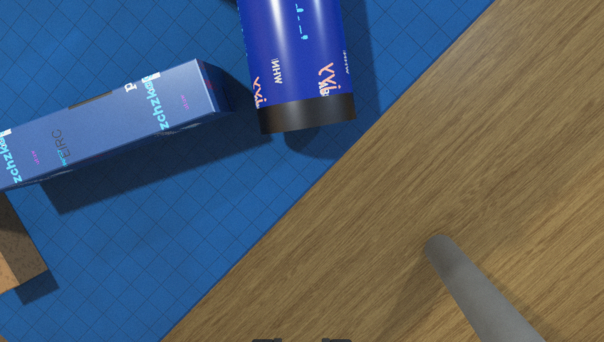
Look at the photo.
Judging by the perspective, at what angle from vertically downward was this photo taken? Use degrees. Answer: 9 deg
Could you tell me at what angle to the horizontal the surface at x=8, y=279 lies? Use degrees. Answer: 0 deg
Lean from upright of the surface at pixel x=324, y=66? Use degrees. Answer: 59 deg
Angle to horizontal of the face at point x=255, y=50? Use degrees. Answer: 46 deg
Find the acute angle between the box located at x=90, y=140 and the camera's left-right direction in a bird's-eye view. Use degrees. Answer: 19 deg
